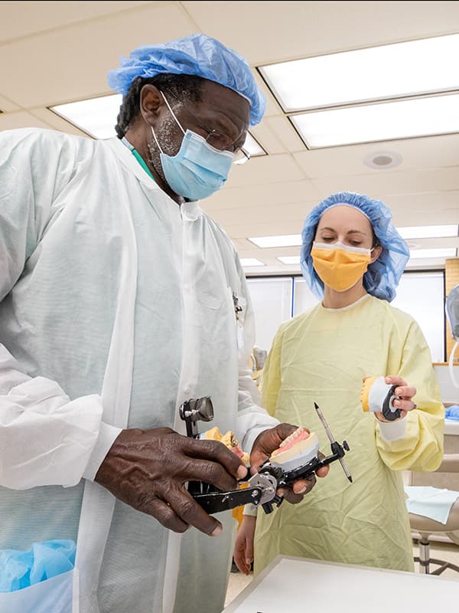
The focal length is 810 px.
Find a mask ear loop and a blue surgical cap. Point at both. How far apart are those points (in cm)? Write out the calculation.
Mask ear loop: at (174, 118), depth: about 134.9 cm
Blue surgical cap: at (195, 64), depth: about 135.5 cm
Gap across the image: about 9.7 cm
Depth gap = 135.5 - 134.9 = 0.6 cm
Straight-line distance = sqrt(gap across the image^2 + depth gap^2) = sqrt(9.7^2 + 0.6^2) = 9.7 cm
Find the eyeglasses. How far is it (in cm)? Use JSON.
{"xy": [219, 139], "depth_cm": 137.9}
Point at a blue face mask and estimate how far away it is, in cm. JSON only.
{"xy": [195, 165], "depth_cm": 136.2}
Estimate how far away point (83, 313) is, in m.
1.192
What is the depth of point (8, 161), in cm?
116.9
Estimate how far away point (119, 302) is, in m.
1.206
